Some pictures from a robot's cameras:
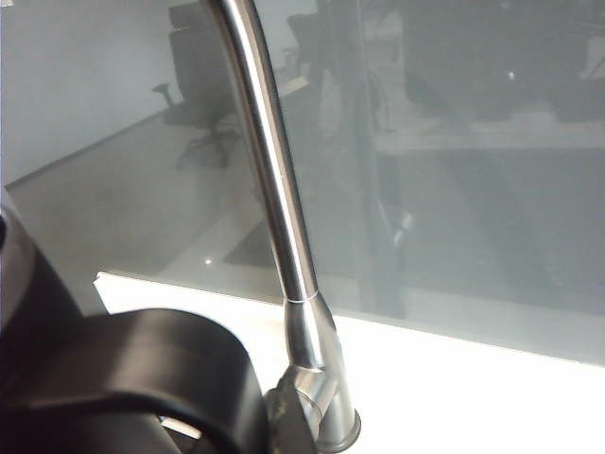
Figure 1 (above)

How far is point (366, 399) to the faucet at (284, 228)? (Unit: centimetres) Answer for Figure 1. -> That's roughly 20.1 centimeters.
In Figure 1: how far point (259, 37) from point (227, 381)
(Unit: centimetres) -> Straight line: 18.6 centimeters.
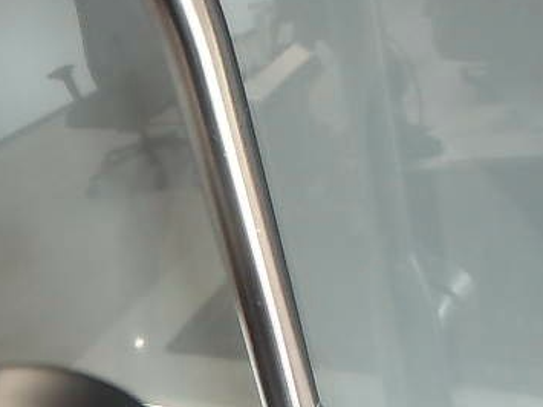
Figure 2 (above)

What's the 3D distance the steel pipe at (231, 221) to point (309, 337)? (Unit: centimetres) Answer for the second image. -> Close to 12.7 centimeters.
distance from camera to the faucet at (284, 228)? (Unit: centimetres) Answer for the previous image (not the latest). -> The camera is 26.6 centimeters from the faucet at (284, 228).
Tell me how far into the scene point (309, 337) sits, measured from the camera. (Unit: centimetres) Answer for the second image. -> Around 36.1 centimeters.
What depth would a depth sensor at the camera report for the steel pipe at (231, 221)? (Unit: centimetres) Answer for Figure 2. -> Maybe 25.7 centimeters.
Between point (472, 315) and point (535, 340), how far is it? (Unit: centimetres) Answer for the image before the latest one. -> Around 4.6 centimeters, point to point.
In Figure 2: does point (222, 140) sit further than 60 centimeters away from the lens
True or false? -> False
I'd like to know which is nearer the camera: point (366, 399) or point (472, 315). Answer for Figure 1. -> Point (472, 315) is in front.
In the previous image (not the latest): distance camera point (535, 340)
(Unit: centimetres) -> Maybe 31.8 centimeters.
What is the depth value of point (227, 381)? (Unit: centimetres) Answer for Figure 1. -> Roughly 7.5 centimeters.
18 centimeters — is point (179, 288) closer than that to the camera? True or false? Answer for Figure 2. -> False
